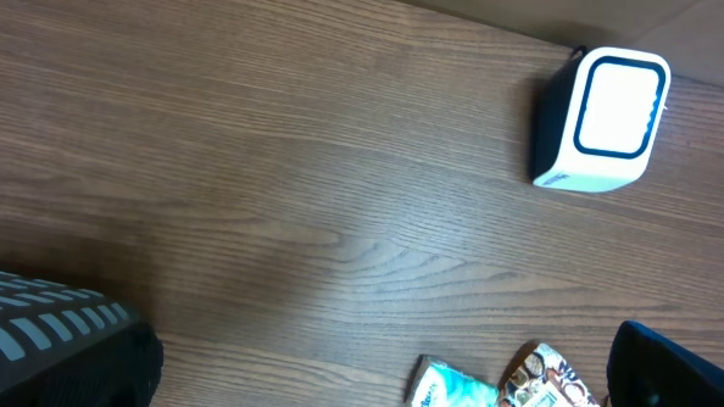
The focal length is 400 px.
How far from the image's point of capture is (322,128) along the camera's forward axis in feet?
1.31

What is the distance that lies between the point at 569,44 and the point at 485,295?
289 millimetres

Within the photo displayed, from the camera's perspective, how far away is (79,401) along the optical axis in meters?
0.07

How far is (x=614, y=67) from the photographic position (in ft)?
1.13

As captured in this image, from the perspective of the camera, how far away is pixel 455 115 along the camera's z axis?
1.362 feet

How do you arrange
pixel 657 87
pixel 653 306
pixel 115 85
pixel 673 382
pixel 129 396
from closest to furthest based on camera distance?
pixel 673 382 → pixel 129 396 → pixel 657 87 → pixel 115 85 → pixel 653 306

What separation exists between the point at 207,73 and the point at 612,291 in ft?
1.56

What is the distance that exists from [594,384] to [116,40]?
466 mm

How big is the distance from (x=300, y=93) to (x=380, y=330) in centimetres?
25.0

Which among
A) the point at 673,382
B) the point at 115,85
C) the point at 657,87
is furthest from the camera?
the point at 115,85

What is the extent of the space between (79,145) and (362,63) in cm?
28.6

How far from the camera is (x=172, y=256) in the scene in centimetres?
37.2

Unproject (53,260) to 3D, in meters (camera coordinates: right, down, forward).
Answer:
(-0.286, 0.052, 0.362)

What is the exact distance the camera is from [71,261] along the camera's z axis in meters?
0.36

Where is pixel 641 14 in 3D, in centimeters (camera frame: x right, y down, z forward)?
(26.5, -18.0, 37.3)

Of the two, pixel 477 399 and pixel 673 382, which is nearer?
pixel 673 382

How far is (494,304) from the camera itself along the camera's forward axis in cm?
40.0

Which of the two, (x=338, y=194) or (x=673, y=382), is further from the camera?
(x=338, y=194)

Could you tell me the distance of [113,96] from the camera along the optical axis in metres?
0.38

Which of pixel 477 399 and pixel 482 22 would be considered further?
pixel 482 22

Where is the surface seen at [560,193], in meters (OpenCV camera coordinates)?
(0.210, -0.011, 0.418)

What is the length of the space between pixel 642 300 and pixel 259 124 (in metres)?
0.44

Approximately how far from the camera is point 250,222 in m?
0.38
